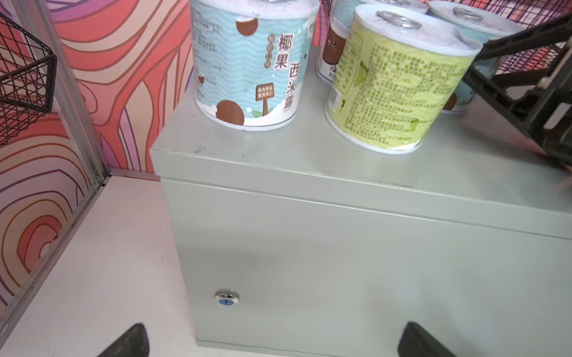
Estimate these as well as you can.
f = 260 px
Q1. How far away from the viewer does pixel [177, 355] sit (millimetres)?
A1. 361

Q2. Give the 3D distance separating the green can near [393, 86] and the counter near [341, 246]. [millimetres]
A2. 107

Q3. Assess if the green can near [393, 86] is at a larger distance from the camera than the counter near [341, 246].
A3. No

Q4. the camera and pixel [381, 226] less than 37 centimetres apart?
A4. Yes

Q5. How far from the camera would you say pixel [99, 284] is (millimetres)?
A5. 408

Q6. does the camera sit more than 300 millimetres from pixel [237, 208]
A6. No

